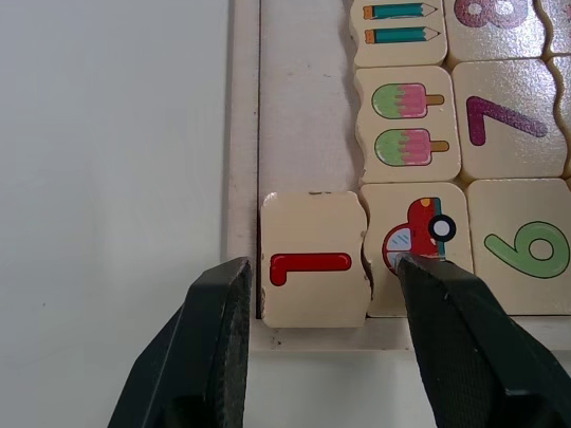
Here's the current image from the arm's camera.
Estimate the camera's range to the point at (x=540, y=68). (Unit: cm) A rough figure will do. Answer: 12
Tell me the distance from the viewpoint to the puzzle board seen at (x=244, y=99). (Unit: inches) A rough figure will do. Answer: 5
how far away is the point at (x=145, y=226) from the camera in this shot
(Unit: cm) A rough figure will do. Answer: 12
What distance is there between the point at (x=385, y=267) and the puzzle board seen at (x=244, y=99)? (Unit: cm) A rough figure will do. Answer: 6
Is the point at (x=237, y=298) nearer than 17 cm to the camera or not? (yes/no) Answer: yes
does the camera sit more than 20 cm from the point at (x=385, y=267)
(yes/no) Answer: no
